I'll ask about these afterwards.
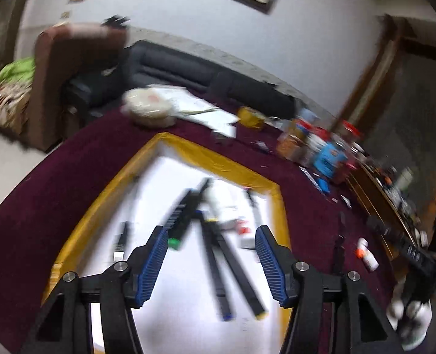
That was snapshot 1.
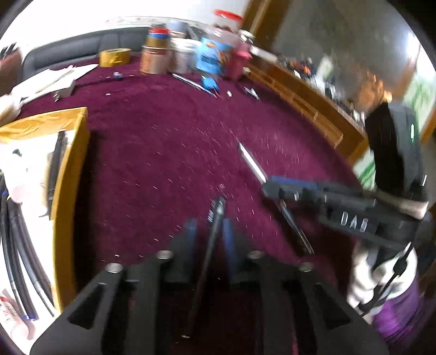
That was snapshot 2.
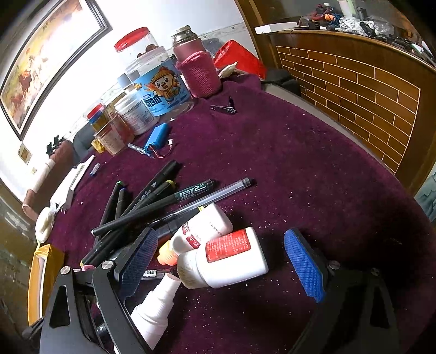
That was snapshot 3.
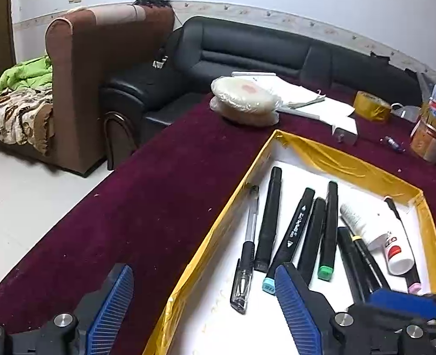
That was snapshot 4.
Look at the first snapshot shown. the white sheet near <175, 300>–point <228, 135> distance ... 38.6cm
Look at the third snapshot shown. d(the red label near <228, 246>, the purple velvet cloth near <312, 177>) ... 9.2cm
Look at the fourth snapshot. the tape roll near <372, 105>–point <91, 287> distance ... 69.4cm
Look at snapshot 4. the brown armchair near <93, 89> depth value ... 118.1cm
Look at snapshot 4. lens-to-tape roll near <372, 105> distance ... 57.5cm
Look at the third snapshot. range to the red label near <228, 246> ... 9.8cm
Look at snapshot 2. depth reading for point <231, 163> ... 23.1cm
